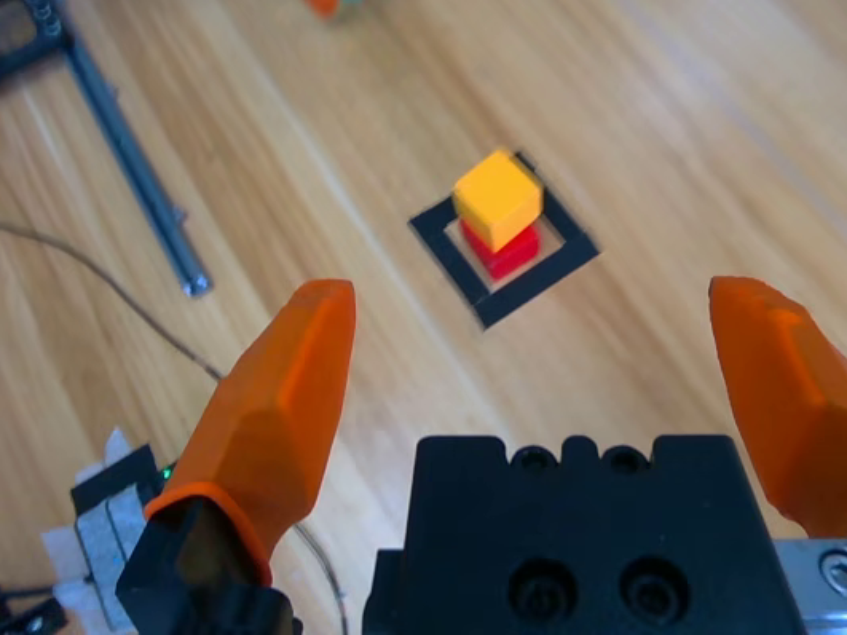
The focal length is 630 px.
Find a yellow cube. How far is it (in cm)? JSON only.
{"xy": [500, 197], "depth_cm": 38.0}
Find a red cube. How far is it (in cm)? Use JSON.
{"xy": [520, 251], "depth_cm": 43.0}
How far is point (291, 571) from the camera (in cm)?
38.9
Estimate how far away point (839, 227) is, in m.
0.456
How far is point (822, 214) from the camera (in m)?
0.460
